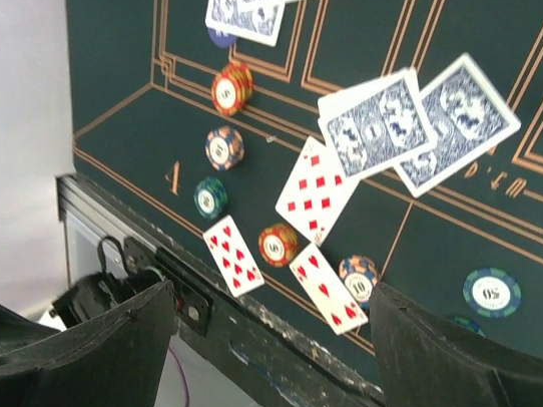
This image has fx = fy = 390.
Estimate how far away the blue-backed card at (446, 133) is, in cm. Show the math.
Actual size ≈ 5.9 cm
Endpoints: (421, 99), (469, 163)
Apparent size = √((469 - 421)² + (163 - 99)²) = 80 px
Distance from the camera = focal length · actual size / apparent size = 390 · 5.9 / 80 = 28.8 cm
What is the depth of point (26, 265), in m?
0.750
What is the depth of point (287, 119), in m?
0.371
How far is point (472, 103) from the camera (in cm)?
27.1
